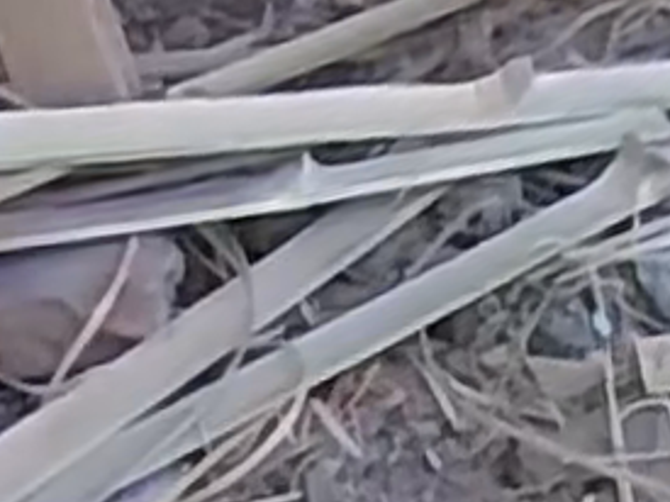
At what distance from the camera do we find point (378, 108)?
74.8 cm

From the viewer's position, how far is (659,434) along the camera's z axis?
25.71 inches

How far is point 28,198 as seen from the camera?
709 mm

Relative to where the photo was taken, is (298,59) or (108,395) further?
(298,59)

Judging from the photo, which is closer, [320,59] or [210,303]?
[210,303]

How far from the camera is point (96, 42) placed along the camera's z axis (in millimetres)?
783

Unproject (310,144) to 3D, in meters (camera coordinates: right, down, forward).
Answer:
(-0.011, -0.047, 0.742)

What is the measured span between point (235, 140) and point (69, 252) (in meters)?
0.084

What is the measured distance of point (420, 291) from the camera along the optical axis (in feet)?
2.383

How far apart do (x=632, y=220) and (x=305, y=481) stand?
0.619 feet

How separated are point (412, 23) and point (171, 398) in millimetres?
317

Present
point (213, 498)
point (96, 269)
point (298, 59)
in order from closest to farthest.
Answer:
1. point (213, 498)
2. point (96, 269)
3. point (298, 59)

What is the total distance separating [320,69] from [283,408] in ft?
0.765

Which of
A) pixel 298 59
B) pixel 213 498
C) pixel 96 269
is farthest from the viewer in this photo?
pixel 298 59

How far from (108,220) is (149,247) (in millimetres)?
21

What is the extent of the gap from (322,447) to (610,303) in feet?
0.450

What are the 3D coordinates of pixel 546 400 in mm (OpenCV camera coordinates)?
(87, 61, 687)

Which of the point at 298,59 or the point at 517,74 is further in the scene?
the point at 298,59

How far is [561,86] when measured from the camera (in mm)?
786

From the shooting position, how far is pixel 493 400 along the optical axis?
0.696 m

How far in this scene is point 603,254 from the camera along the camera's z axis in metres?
0.719

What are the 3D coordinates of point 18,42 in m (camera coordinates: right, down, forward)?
(-0.146, -0.097, 0.795)

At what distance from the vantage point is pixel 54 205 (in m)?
0.716
